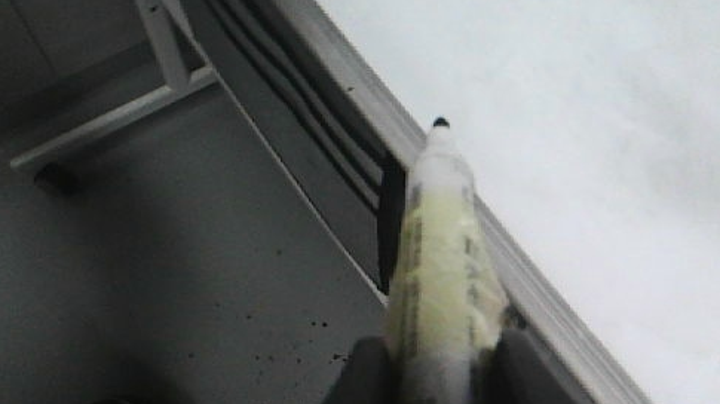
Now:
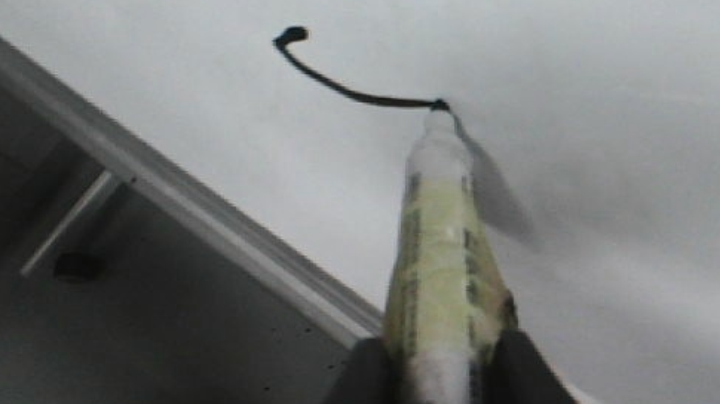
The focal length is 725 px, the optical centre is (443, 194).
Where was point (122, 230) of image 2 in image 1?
[113, 164]
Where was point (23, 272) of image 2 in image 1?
[12, 163]
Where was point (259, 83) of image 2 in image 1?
[491, 56]
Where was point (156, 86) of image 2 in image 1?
[406, 35]
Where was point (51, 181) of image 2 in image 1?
[70, 96]
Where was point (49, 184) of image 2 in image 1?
[68, 98]
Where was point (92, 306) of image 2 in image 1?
[57, 221]
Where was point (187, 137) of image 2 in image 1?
[411, 74]
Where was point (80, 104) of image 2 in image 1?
[330, 27]
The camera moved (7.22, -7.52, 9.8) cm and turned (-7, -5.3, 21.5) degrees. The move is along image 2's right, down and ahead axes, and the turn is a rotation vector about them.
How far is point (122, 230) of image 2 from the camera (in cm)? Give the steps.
Match in image 1: (113, 164)
Lens distortion: small
Without the rotation = (113, 164) rotated by (7, 5.3, -21.5) degrees = (184, 187)
Disparity in x = 184 - 122 = 62 px
Pixels from centre = 184 - 443 = -259 px
Depth = (focal length * move right - pixels from centre * move ahead) / disparity = (725 * 7.22 - (-259) * 9.8) / 62 = (5234.5 - (-2538.2)) / 62 = 7772.7 / 62 = 125.4 cm
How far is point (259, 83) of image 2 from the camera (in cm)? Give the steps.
Match in image 1: (491, 56)
Lens distortion: small
Without the rotation = (491, 56) rotated by (7, 5.3, -21.5) degrees = (487, -59)
Disparity in x = 487 - 259 = 228 px
Pixels from centre = 487 - 443 = 44 px
Depth = (focal length * move right - pixels from centre * move ahead) / disparity = (725 * 7.22 - 44 * 9.8) / 228 = (5234.5 - 431.2) / 228 = 4803.3 / 228 = 21.1 cm
